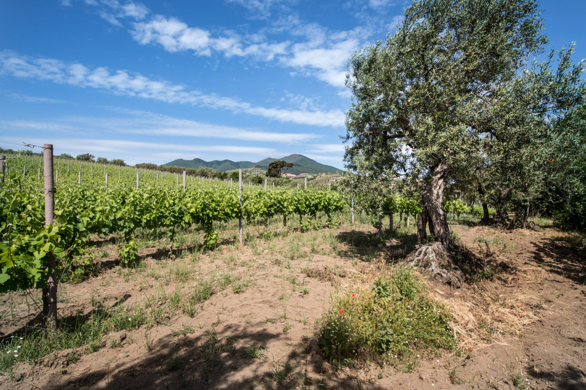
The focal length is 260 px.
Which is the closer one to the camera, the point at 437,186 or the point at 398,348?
the point at 398,348

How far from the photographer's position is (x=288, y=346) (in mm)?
3480

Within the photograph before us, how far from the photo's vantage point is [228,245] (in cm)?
879

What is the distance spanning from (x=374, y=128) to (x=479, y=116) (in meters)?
2.46

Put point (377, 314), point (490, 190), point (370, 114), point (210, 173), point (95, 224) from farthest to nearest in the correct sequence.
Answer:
1. point (210, 173)
2. point (490, 190)
3. point (370, 114)
4. point (95, 224)
5. point (377, 314)

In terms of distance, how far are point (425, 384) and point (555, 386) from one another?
58.5 inches

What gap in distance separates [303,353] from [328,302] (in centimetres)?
152

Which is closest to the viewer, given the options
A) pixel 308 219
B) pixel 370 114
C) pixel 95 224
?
pixel 95 224

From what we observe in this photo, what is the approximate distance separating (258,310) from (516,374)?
3583 mm

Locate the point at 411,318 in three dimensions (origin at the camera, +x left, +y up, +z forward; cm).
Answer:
(-179, -187, 391)

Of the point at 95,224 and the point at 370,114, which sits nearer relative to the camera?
the point at 95,224

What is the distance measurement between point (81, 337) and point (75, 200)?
4.79 m

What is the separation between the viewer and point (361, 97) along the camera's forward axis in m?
7.38

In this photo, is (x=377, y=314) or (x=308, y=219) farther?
(x=308, y=219)

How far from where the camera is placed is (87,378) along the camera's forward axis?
9.37 feet

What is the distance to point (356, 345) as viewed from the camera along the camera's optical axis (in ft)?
11.6

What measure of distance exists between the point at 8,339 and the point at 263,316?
336 cm

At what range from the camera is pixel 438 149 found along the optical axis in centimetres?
568

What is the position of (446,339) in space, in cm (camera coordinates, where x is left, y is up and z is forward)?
(-221, -208, 373)

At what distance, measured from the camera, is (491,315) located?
4.57 meters

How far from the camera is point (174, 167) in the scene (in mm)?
68125

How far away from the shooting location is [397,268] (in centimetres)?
592

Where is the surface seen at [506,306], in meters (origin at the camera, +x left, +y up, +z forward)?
(-4.05, -2.11, 4.89)
